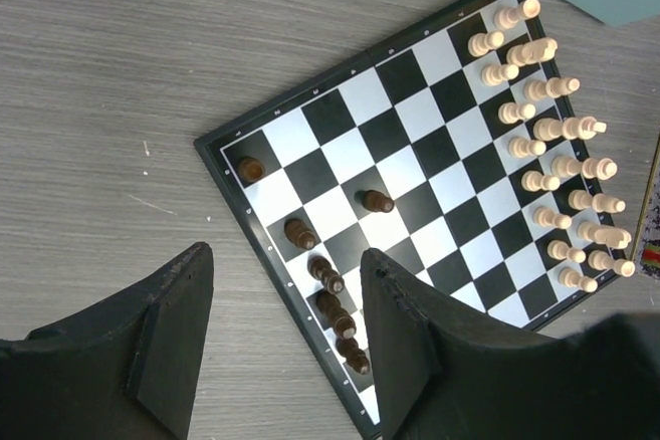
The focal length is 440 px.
Query: Would the gripper still be short of the dark pawn at pixel [319, 268] after advancing 2 in in the direction it points?
Result: Yes.
Query: Fingertips: closer than 5 in to the checkered board at pixel [388, 128]?
Result: No.
Query: Where is the dark pawn at pixel [319, 268] left-right relative to the gripper fingers, and how far?
Result: 0.9 in right.
